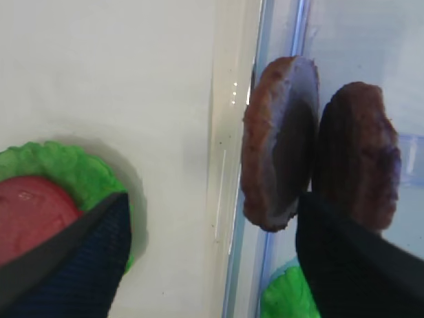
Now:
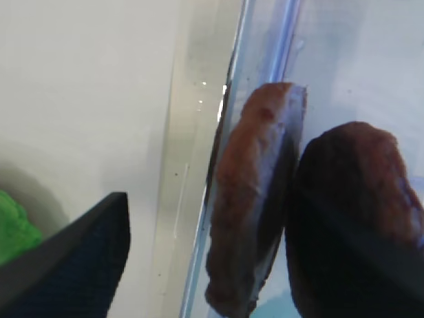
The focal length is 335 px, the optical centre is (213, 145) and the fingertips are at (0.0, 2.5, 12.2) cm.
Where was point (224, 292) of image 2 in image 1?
[254, 202]
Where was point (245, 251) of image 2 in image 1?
[265, 167]
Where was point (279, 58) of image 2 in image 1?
[297, 43]
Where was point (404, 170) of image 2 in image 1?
[383, 107]
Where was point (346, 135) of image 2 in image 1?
[344, 91]
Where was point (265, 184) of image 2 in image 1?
[276, 121]
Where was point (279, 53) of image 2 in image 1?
[296, 39]
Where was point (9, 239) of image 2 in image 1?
[103, 191]
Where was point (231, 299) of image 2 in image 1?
[260, 207]
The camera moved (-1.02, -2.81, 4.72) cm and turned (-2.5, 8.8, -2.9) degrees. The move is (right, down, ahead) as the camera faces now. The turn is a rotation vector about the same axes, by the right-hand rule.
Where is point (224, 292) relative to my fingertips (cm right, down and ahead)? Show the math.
In image 1: (254, 202)
Lens distortion: small
Corrected for the turn = (254, 202) rotated by (2.5, -8.8, 2.9) degrees = (200, 187)
Parallax in y = 187 − 292 = -105 px
Pixels from centre = 187 − 145 = 42 px
Depth = (focal length × move down − pixels from centre × move ahead) ÷ parallax = (335 × (-2.81) − 42 × 4.72) ÷ (-105) = (-941.35 − 198.24) ÷ (-105) = -1139.59 ÷ (-105) = 10.9 cm
Right of the camera = (x − centre x) × depth ÷ focal length = (224 − 213) × 10.9 ÷ 335 = 0.4 cm
Down from the camera = (y − centre y) × depth ÷ focal length = (292 − 145) × 10.9 ÷ 335 = 4.8 cm
From the fingertips = (right, down, depth) − fingertips = (0.4, 4.8, 10.9) − (0.0, 2.5, 12.2) = (0.4, 2.3, -1.3) cm
Between the fingers? maybe
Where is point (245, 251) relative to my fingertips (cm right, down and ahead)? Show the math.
In image 1: (265, 167)
Lens distortion: small
Corrected for the turn = (265, 167) rotated by (2.5, -8.8, 2.9) degrees = (212, 153)
Parallax in y = 153 − 251 = -98 px
Pixels from centre = 153 − 145 = 8 px
Depth = (focal length × move down − pixels from centre × move ahead) ÷ parallax = (335 × (-2.81) − 8 × 4.72) ÷ (-98) = (-941.35 − 37.76) ÷ (-98) = -979.11 ÷ (-98) = 10.0 cm
Right of the camera = (x − centre x) × depth ÷ focal length = (245 − 213) × 10.0 ÷ 335 = 1.0 cm
Down from the camera = (y − centre y) × depth ÷ focal length = (251 − 145) × 10.0 ÷ 335 = 3.2 cm
From the fingertips = (right, down, depth) − fingertips = (1.0, 3.2, 10.0) − (0.0, 2.5, 12.2) = (1.0, 0.7, -2.2) cm
Between the fingers? yes
